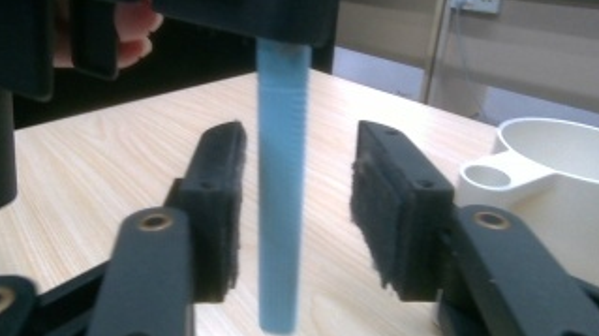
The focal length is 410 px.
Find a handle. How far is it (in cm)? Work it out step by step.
Location: (282, 184)
Edges: (260, 186), (303, 186)
Span in pixels = 303 − 260 = 43 px
True span ≈ 1.1 cm
Distance from the camera = focal length × true span ÷ span in pixels = 410 × 1.1 ÷ 43 = 10.5 cm
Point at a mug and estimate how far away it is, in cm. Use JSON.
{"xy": [569, 184], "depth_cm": 18.4}
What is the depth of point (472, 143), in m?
0.431
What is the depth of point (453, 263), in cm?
6.9
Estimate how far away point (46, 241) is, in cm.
28.3
